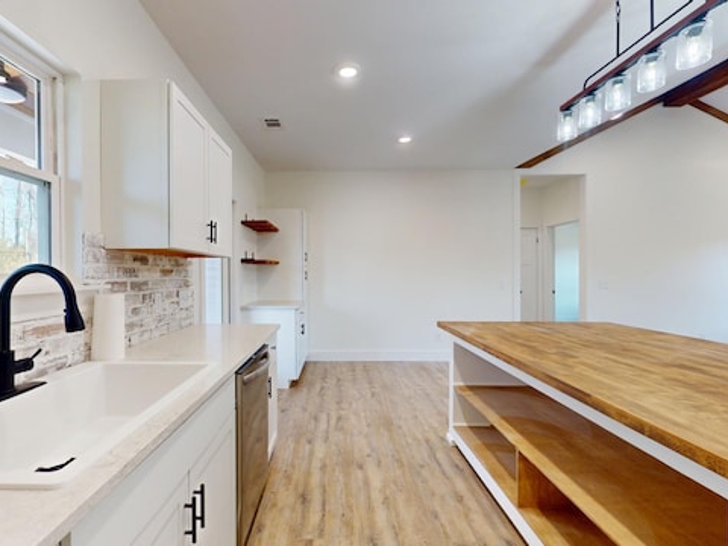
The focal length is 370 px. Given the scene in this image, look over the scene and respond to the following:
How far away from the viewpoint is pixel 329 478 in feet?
7.39

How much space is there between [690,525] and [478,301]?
168 inches

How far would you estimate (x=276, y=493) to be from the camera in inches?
81.6

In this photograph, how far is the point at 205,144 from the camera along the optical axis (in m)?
2.00

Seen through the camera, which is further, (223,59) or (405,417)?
(405,417)

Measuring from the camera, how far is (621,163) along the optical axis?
5.44 m

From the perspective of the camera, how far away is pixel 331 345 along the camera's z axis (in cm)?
529

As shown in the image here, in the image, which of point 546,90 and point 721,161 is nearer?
point 546,90

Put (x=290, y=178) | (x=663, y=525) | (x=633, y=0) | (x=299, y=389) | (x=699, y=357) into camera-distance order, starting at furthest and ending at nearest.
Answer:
1. (x=290, y=178)
2. (x=299, y=389)
3. (x=633, y=0)
4. (x=699, y=357)
5. (x=663, y=525)

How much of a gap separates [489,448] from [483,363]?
54 centimetres

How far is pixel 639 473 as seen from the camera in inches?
61.9

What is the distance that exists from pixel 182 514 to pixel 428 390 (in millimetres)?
3305

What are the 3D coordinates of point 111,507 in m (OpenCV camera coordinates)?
(-0.48, 0.44, 0.66)

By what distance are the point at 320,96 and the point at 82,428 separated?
9.08 feet

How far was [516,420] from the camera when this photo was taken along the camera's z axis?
208 cm

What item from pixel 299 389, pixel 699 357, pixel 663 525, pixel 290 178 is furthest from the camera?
pixel 290 178

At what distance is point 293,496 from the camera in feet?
6.74

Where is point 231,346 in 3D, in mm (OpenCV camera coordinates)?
(-673, 369, 1807)

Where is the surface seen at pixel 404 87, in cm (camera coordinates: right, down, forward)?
(29, -145, 296)

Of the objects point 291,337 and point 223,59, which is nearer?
point 223,59

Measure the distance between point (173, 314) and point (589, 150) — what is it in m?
5.61

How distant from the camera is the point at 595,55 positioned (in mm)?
2758

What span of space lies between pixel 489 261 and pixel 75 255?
5018 mm
